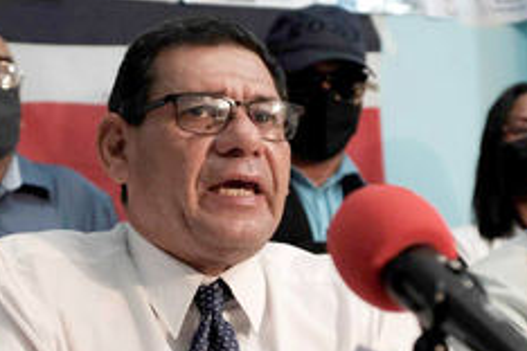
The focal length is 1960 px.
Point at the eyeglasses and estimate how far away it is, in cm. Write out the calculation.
Position in the image: (224, 111)
Endpoints: (145, 106), (298, 120)
Apparent span = √((298 - 145)² + (120 - 106)²) = 154 px
Real span ≈ 13.1 cm
Depth = focal length · real span / apparent span = 1960 · 13.1 / 154 = 166.7 cm
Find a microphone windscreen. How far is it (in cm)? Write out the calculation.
Position in the image: (381, 237)
Endpoints: (338, 273), (426, 201)
Apparent span = √((426 - 338)² + (273 - 201)²) = 114 px
Real span ≈ 6.6 cm
Depth = focal length · real span / apparent span = 1960 · 6.6 / 114 = 113.5 cm
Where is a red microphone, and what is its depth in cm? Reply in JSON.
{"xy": [451, 300], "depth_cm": 108.4}
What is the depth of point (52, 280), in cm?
164.2
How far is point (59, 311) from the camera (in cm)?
162.5
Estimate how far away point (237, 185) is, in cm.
166.0
